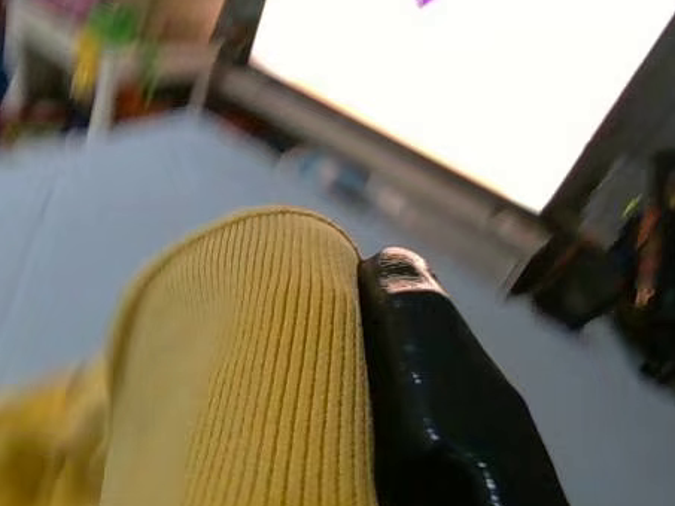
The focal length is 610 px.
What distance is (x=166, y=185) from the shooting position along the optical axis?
1.808 ft

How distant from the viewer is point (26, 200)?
0.454 meters

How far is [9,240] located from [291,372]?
0.415 metres

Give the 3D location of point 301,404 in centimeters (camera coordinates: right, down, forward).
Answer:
(-0.4, 1.6, 6.2)

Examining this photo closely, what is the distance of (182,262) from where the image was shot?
9.6 centimetres

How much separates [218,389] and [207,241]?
0.035 m

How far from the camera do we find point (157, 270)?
0.105m

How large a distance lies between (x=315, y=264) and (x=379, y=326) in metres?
0.013

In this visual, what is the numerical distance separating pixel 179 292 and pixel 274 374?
0.033 m

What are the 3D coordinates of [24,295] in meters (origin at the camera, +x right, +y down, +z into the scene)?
(-0.199, 0.027, 0.375)

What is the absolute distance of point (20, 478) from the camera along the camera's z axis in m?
0.215

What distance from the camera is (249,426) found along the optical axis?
63 millimetres

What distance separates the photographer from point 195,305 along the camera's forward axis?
81mm

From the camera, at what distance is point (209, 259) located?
0.088 m

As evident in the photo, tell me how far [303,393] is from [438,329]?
0.018 metres

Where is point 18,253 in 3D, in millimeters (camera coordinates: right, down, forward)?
(-219, 1, 404)

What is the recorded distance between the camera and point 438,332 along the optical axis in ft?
0.231
